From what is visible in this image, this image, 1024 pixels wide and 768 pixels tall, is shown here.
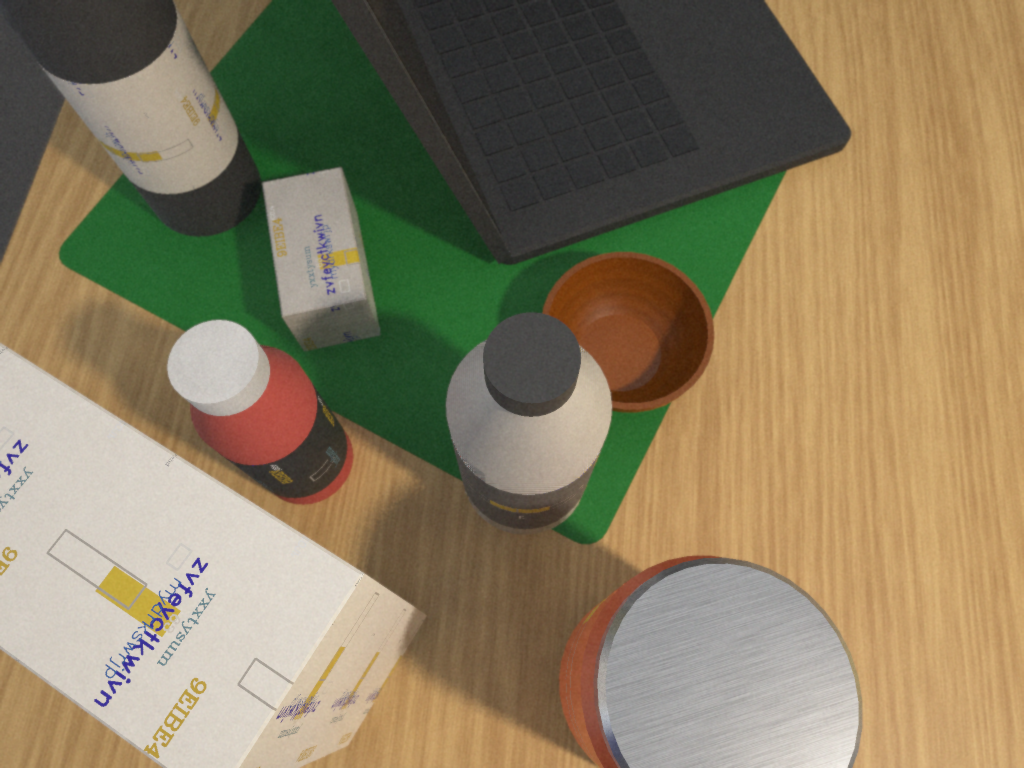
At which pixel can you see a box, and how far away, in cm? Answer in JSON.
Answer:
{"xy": [320, 259], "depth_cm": 36.2}

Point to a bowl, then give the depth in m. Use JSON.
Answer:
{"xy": [636, 326], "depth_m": 0.392}

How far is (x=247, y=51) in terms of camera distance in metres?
0.460

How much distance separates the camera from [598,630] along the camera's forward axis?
0.763 feet

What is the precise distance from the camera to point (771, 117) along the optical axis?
1.406 ft

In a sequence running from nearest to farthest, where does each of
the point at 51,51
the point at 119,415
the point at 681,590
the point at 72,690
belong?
1. the point at 72,690
2. the point at 681,590
3. the point at 51,51
4. the point at 119,415

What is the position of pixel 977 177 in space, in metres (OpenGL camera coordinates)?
(0.261, 0.116, -0.430)

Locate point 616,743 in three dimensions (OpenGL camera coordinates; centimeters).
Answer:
(2.8, -9.6, -20.5)

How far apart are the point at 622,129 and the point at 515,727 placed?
310 millimetres

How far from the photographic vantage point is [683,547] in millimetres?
357

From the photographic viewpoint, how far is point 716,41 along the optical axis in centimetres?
44.8

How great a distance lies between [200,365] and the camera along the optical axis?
0.254 meters

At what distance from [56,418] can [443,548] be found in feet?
0.607

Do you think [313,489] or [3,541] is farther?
[313,489]

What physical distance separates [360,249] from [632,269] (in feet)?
0.448

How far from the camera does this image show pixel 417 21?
1.486 ft

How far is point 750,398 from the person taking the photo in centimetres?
38.3

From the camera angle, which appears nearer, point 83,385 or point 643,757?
point 643,757

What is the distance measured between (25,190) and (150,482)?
1430mm
